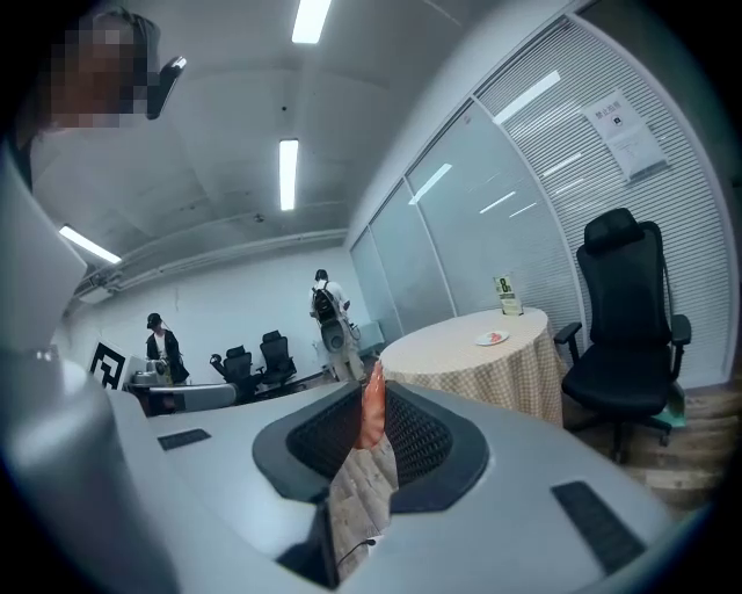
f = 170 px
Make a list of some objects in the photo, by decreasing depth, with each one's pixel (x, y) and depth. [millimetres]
- black office chair: [279, 367], 2505 mm
- black office chair: [235, 369], 2185 mm
- black backpack: [324, 301], 2176 mm
- white paper sign: [511, 305], 869 mm
- white plate: [486, 339], 697 mm

